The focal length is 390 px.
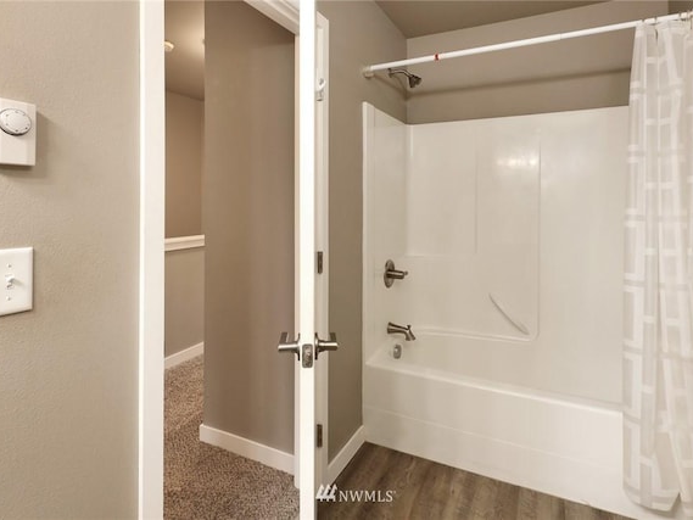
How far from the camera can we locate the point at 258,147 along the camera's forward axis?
192cm

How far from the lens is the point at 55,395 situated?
794 mm

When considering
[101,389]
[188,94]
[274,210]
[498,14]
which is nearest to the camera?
[101,389]

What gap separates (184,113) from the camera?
3594 millimetres

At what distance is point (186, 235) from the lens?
11.7 ft

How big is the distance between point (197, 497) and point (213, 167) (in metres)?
1.56

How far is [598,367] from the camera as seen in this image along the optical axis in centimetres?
211

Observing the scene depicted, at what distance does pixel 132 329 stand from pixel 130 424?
22 cm

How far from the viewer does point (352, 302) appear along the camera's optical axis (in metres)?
2.01

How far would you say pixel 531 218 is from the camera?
2.29m

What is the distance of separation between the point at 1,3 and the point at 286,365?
158 centimetres

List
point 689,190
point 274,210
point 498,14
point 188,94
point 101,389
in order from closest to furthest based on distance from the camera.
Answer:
1. point 101,389
2. point 689,190
3. point 274,210
4. point 498,14
5. point 188,94

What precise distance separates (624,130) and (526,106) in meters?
0.55

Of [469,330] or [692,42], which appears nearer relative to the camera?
[692,42]

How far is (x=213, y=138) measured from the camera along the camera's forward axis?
2040mm

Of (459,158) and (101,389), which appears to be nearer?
(101,389)

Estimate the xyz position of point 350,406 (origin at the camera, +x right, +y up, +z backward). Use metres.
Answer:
(0.02, -0.75, -2.02)

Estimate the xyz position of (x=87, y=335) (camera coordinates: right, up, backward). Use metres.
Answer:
(-0.55, -0.16, -0.85)

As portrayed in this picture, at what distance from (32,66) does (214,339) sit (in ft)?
5.18

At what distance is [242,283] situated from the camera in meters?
2.01

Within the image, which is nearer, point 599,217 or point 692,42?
point 692,42

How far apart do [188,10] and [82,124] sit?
1.78 meters

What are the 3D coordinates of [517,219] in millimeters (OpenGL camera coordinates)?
(1022, 241, -2334)
